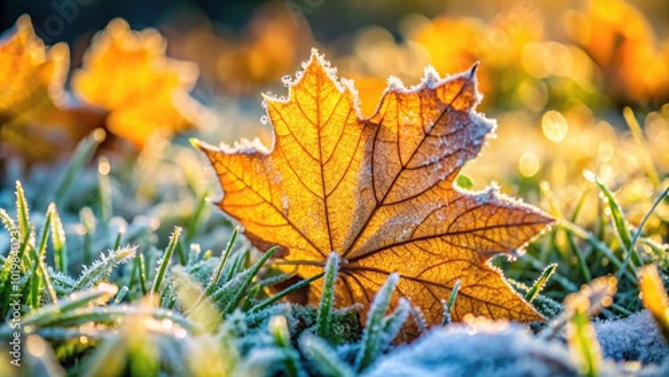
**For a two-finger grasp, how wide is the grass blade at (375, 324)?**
0.4 cm

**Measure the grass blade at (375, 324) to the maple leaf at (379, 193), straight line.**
4.9 cm

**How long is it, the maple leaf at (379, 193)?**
10.1 cm

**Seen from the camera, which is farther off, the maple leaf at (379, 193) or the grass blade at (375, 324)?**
the maple leaf

